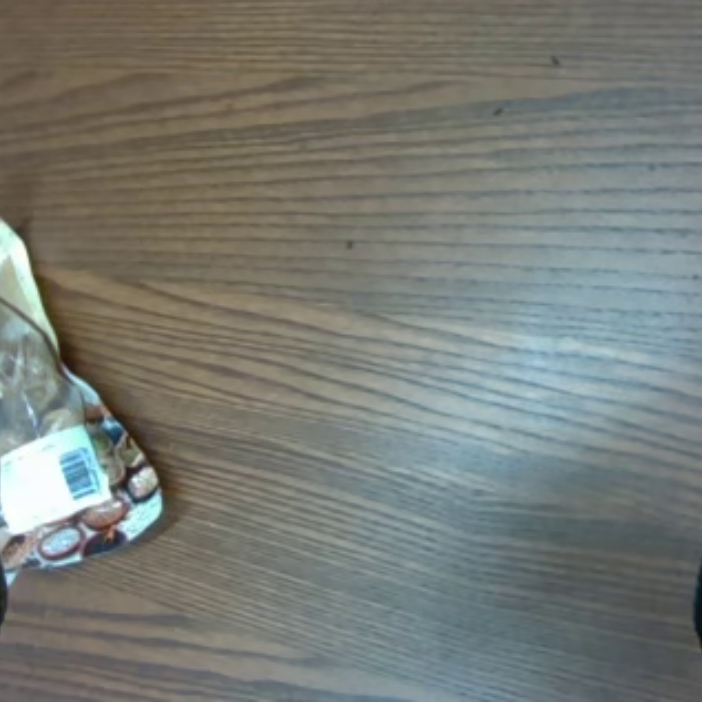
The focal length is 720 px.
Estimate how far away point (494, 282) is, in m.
0.34
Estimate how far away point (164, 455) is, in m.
0.38
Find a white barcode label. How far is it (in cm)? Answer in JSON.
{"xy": [54, 481], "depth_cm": 34.9}
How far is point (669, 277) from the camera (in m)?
0.31
